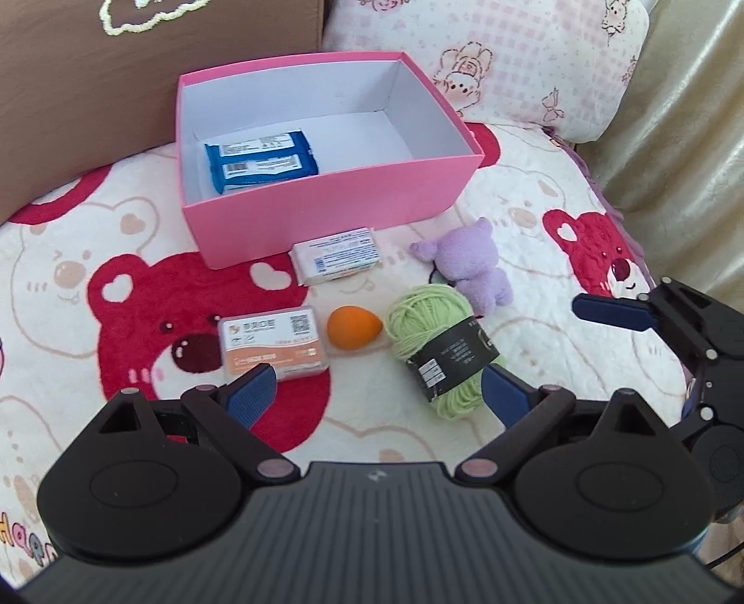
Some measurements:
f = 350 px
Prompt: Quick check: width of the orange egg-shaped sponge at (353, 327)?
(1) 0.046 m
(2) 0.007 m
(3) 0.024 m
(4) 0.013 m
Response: 1

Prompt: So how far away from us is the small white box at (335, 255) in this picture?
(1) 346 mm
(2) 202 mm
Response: 1

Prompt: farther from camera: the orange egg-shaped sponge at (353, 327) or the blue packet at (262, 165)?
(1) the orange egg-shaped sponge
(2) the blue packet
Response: 2

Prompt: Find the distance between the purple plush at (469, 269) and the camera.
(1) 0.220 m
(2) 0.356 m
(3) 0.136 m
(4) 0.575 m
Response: 2

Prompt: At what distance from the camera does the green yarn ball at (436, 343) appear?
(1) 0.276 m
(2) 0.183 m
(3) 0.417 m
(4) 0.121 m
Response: 1

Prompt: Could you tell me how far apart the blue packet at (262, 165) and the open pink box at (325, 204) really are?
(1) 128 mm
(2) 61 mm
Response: 1

